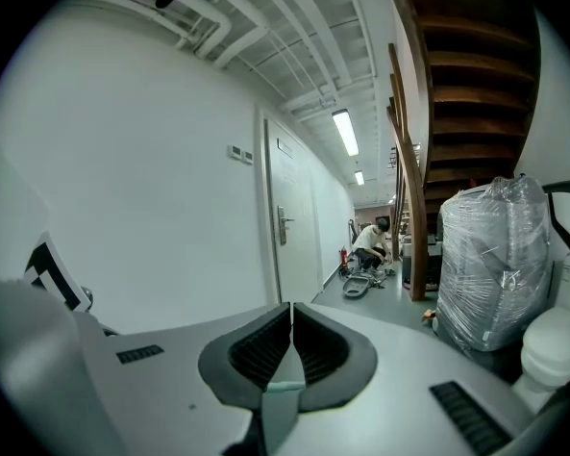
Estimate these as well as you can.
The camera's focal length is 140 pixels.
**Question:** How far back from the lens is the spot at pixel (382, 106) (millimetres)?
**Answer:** Approx. 1582 mm.

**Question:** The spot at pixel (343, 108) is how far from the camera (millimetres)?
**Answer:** Approx. 1513 mm.

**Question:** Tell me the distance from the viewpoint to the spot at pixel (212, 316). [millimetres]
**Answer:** Approx. 703 mm.

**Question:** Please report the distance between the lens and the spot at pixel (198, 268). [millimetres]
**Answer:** Approx. 672 mm.

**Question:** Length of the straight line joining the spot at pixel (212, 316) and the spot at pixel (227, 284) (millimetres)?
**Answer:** Approx. 202 mm.

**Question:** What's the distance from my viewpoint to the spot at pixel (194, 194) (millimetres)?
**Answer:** Approx. 686 mm.

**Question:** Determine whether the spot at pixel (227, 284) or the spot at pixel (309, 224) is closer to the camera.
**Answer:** The spot at pixel (227, 284).

